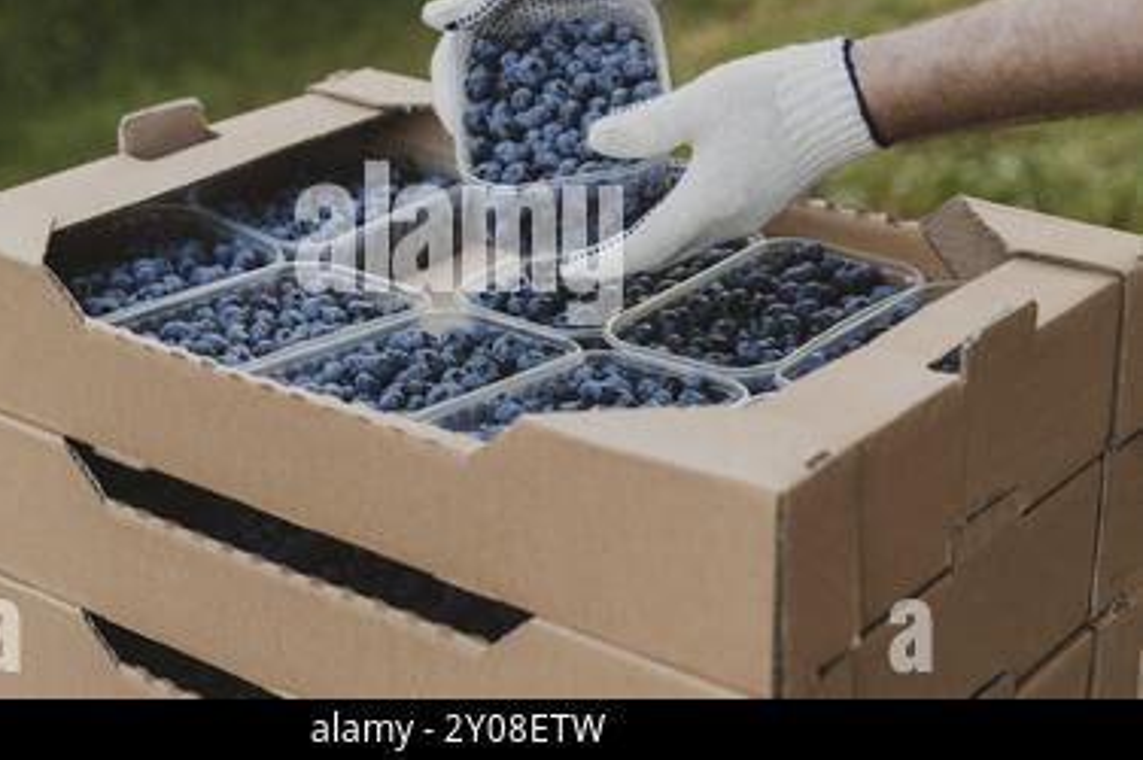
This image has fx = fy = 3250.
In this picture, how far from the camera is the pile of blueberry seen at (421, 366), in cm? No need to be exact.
167 cm

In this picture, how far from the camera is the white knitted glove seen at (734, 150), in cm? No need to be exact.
173 cm

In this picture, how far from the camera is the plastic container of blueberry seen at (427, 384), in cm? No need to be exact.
166 cm

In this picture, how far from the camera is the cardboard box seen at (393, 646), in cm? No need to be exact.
155 cm

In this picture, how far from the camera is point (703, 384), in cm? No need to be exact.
165 cm

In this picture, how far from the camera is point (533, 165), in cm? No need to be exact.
180 cm

